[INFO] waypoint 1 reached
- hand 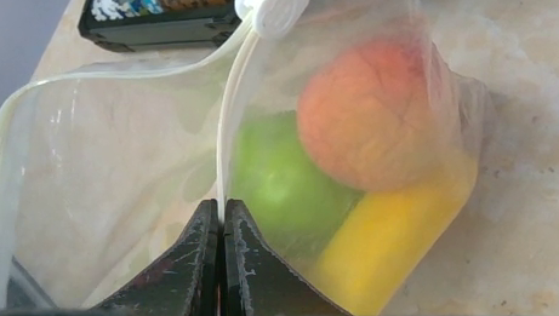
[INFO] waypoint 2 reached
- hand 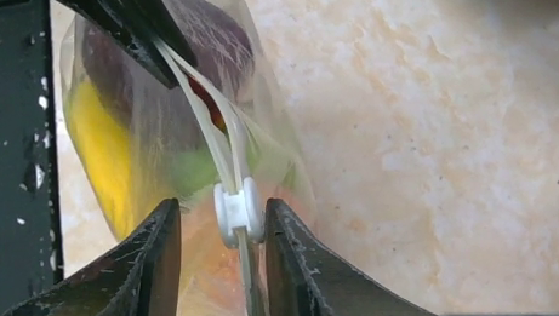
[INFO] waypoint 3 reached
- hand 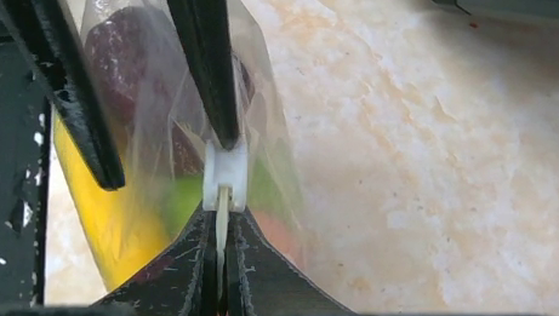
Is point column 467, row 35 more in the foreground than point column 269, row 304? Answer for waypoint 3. No
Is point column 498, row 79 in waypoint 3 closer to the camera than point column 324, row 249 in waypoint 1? No
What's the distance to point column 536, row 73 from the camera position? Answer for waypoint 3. 44.8 centimetres
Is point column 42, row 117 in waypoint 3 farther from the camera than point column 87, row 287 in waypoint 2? Yes
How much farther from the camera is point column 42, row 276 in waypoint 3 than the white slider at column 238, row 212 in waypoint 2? 21.3 centimetres
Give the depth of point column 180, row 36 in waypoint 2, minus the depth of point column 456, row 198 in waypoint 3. -24.5 centimetres
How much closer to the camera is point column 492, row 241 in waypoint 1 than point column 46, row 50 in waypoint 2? 10.3 centimetres
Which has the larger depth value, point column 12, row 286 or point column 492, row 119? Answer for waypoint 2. Point column 492, row 119
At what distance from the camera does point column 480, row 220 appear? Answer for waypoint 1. 31.7 centimetres
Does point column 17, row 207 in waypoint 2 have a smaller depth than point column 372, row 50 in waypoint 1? No
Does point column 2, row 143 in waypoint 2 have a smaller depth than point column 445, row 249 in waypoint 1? No
